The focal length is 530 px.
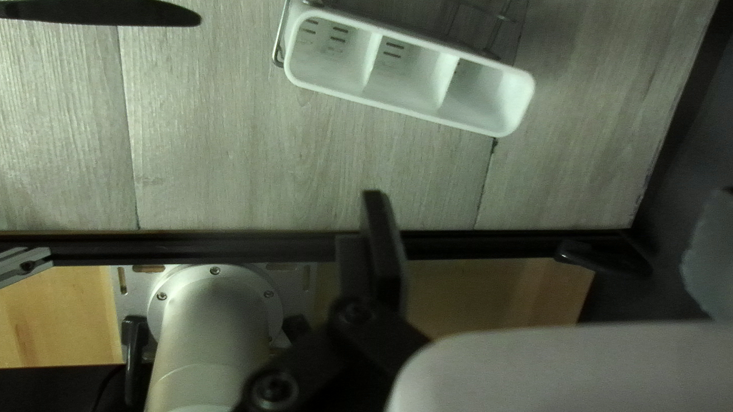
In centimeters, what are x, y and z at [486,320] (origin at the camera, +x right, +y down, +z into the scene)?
(12.7, 12.3, 58.1)

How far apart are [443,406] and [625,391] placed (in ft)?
0.083

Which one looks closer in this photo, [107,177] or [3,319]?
[107,177]

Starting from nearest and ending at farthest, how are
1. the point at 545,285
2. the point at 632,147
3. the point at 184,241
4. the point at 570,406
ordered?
the point at 570,406 < the point at 184,241 < the point at 632,147 < the point at 545,285

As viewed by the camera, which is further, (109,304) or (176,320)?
(109,304)

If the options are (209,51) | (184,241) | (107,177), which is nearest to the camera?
(209,51)

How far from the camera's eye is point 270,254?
0.474 metres

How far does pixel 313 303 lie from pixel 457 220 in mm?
161

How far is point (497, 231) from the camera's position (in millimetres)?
522

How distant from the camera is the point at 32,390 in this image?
0.790m

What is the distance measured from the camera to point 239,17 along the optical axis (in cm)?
38.3

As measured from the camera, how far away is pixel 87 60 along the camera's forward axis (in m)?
0.376

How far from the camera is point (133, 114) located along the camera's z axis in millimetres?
401

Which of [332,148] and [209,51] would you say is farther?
[332,148]

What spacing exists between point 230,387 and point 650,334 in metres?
0.328

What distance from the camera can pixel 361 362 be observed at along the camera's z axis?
0.102 meters

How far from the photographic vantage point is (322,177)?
18.07 inches

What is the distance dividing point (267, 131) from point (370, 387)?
0.344 meters

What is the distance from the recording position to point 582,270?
56.7cm

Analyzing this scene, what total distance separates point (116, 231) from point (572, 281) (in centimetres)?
45.3

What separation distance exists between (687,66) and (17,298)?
2.043 feet

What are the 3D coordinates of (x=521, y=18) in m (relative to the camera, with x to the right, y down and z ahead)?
(0.119, -0.145, 0.422)

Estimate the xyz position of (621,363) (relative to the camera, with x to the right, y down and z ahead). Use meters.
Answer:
(0.037, 0.023, 0.081)
